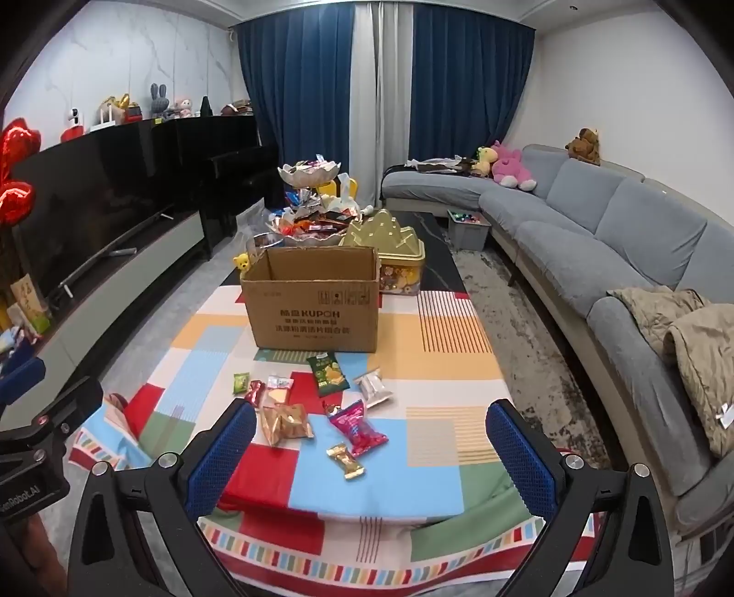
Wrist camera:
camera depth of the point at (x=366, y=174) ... 100 inches
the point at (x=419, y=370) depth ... 19 inches
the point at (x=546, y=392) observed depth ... 35 inches
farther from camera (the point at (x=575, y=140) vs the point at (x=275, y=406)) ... the point at (x=575, y=140)
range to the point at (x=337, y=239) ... 28 inches
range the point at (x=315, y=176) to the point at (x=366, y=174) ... 81 inches
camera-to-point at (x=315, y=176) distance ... 29 inches
